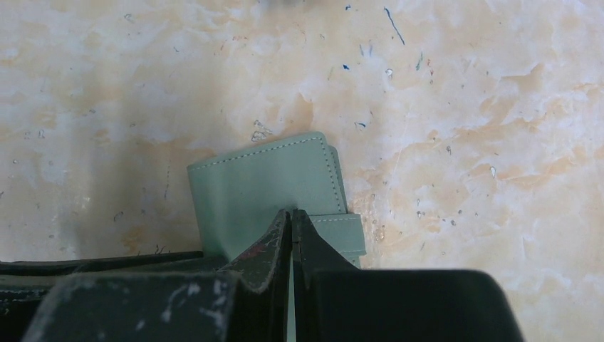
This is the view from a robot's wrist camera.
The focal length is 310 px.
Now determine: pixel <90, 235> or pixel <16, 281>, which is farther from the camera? Pixel <90, 235>.
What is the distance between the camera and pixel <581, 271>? 184 millimetres.
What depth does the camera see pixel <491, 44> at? 185 millimetres.
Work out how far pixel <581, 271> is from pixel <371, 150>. 148 millimetres.
